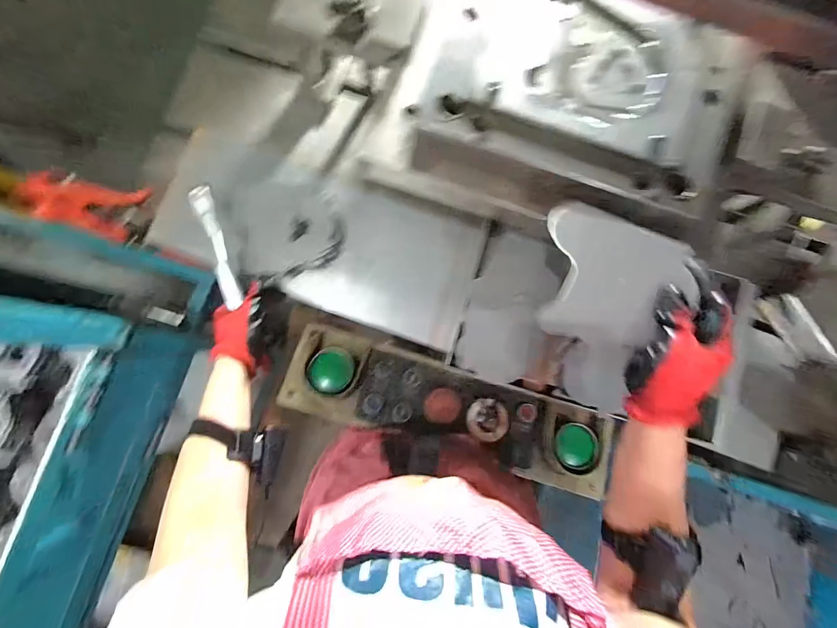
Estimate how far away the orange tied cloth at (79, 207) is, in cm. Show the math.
Edges: (10, 184), (140, 206)
Physical span ≈ 18.5 cm
Span in the image = sqrt((140 - 10)^2 + (206 - 184)^2) = 132 px
Focal length ≈ 380 px
Depth = focal length * physical span / span in the image = 380 * 18.5 / 132 = 53.3 cm
